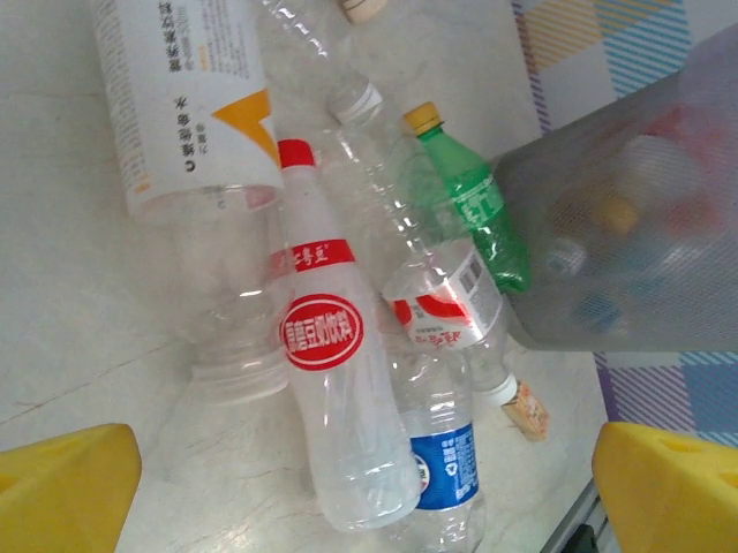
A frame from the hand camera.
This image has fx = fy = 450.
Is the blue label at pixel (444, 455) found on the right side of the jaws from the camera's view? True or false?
true
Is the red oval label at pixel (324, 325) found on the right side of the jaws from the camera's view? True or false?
false
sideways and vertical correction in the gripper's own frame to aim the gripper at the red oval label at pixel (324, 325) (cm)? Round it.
2 centimetres left / 5 centimetres down
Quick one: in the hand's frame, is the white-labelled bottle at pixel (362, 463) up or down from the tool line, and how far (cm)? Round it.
10 centimetres down
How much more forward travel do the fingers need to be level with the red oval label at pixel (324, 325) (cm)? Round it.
around 12 centimetres
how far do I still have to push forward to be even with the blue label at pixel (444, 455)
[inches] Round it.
around 5 inches
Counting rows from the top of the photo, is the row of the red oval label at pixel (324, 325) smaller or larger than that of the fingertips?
smaller
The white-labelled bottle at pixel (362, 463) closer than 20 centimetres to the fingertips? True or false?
true
